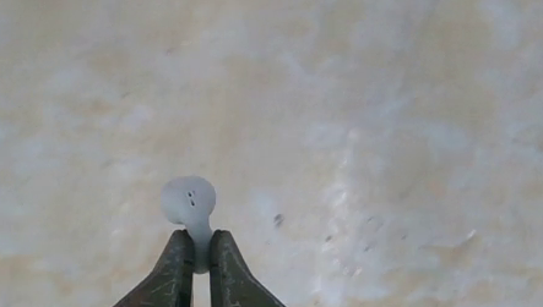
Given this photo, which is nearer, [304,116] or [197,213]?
[197,213]

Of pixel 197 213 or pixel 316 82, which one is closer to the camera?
pixel 197 213

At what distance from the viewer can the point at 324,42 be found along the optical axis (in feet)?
0.80

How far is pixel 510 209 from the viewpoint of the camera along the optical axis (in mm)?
263

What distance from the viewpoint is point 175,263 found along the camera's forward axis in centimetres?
11.1

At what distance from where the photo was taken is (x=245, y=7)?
0.24m

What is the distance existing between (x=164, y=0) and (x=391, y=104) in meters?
0.11

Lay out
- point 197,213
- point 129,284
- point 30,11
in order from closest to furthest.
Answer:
1. point 197,213
2. point 30,11
3. point 129,284

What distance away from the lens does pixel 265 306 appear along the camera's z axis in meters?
0.09

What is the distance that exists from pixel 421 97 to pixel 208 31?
0.334 feet

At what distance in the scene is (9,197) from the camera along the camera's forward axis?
242mm

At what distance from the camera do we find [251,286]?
0.10 meters

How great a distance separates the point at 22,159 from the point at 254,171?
0.361ft

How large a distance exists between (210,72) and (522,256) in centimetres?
17.5

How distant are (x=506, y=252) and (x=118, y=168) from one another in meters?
0.19

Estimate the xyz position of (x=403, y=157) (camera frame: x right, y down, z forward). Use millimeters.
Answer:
(61, 2, 255)

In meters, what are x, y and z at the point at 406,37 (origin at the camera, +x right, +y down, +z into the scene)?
(0.060, -0.052, 0.248)

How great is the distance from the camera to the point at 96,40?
0.24 meters

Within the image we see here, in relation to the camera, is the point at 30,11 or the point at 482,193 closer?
the point at 30,11

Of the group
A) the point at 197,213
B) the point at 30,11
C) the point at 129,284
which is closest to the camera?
the point at 197,213

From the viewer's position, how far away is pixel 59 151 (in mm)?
241

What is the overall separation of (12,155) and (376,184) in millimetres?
173

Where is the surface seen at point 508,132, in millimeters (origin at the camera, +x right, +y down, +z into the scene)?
(109, -9, 258)
